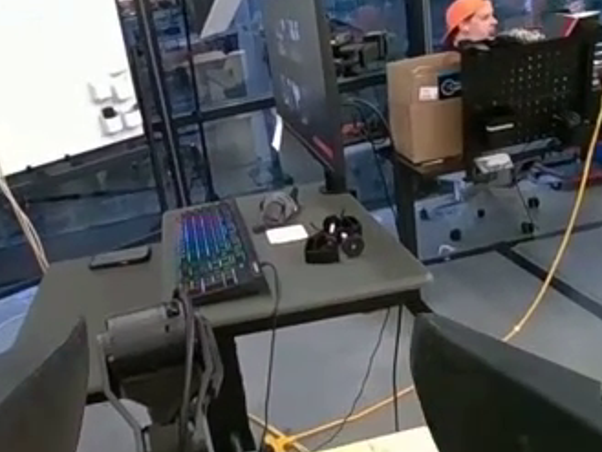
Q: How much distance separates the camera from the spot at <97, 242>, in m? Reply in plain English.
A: 3.32 metres, roughly.
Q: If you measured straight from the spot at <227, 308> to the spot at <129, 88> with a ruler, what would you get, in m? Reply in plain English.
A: Straight line: 2.30 metres.
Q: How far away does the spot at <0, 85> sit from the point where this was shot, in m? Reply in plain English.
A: Somewhere near 2.67 metres.
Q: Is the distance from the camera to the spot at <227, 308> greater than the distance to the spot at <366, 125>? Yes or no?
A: No
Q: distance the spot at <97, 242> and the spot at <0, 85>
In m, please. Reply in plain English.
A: They're about 1.05 metres apart.
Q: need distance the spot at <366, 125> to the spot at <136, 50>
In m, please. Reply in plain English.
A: Roughly 1.29 metres in a straight line.
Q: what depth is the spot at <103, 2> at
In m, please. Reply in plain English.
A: The camera is 2.83 metres from the spot at <103, 2>.
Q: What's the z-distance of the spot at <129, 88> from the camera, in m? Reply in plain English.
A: Estimated at 2.99 metres.
